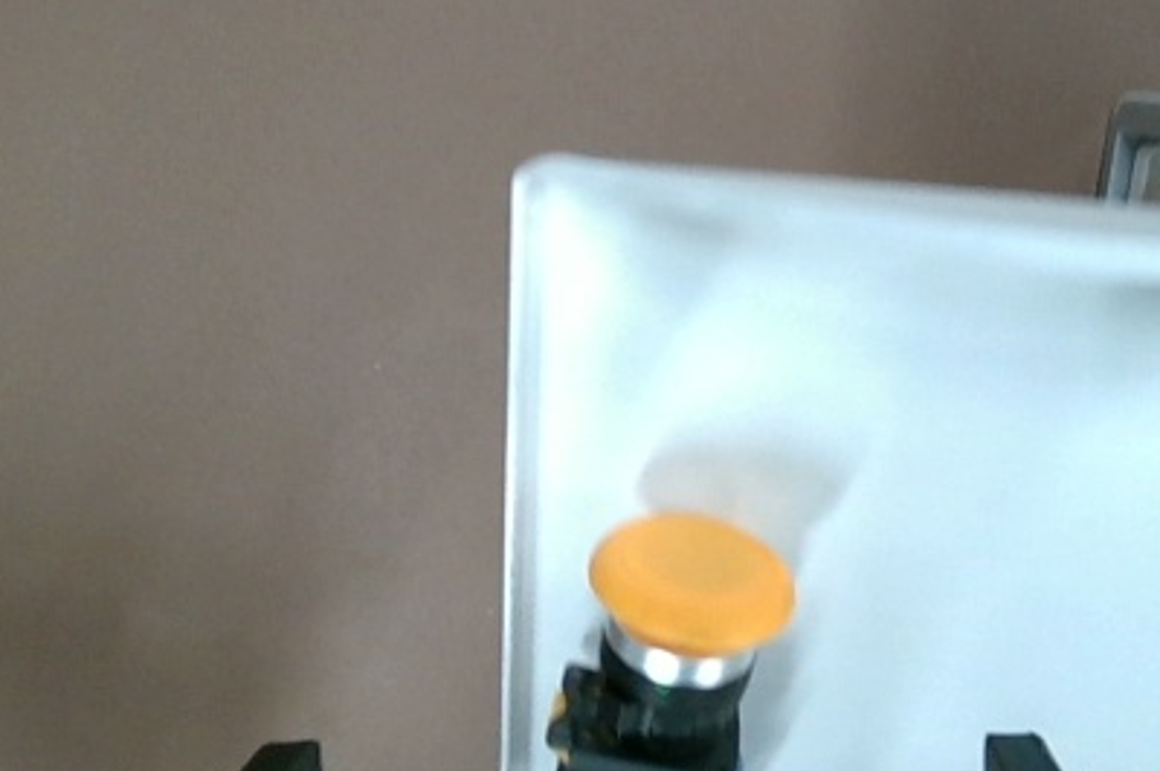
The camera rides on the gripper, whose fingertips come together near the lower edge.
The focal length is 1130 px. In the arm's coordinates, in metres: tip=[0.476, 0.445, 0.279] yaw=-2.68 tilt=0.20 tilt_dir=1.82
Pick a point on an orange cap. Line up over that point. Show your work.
Orange cap: at (685, 584)
Spot straight below the gripper: (677, 602)
Error right in the picture ~ 0.001 m
Error up in the picture ~ 0.000 m
Picture right, in the arm's axes = (cos(yaw), sin(yaw)) = (cos(-2.68), sin(-2.68)) = (-0.895, -0.445)
Picture up, in the arm's axes = (-sin(yaw), cos(yaw)) = (0.445, -0.895)
Move = error right * picture right + error up * picture up = 0.001 * (-0.895, -0.445) + 0.000 * (0.445, -0.895) = (-0.001, 0.000) m
Goal = tip + move = (0.476, 0.445) + (-0.001, 0.000) = (0.475, 0.445) m
Length of the move = sqrt((-0.001)**2 + 0.000**2) = 0.001 m
Already lined up (within 0.02 m)? 0.001 < 0.02, so yes
